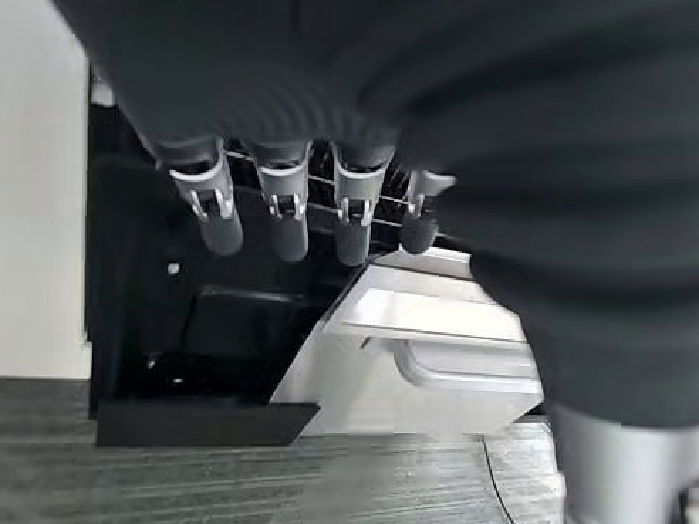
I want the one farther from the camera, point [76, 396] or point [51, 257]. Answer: Point [76, 396].
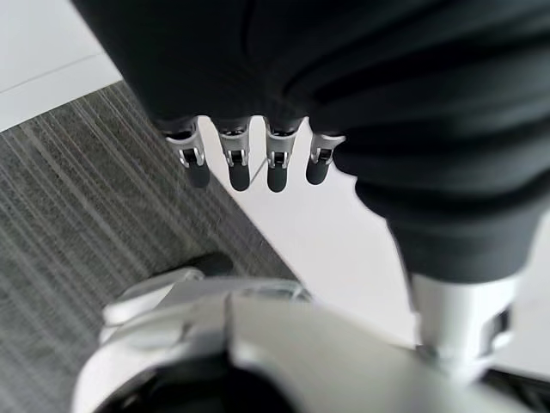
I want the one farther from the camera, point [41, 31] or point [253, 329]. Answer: Point [41, 31].
